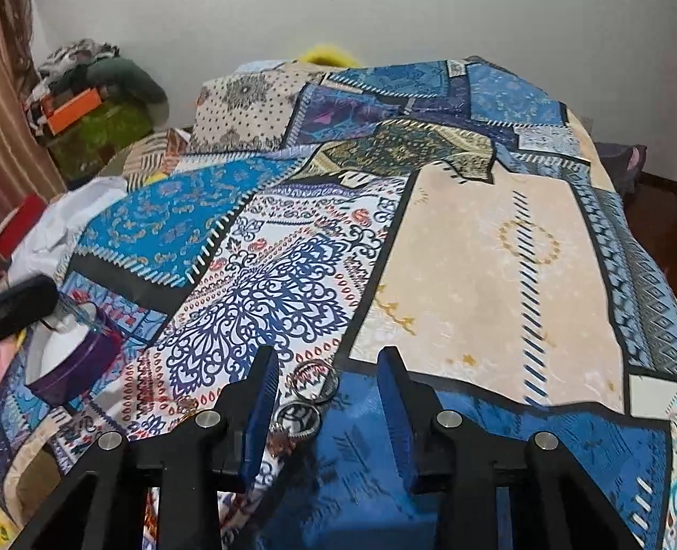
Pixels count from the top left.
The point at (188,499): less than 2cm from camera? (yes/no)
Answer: No
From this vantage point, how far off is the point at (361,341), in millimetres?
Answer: ~168mm
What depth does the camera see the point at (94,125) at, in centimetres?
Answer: ~110.3cm
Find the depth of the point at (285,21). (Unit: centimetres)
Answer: ~109.1cm
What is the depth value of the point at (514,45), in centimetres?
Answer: ~98.7cm
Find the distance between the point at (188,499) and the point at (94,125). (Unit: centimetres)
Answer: ~168.5cm
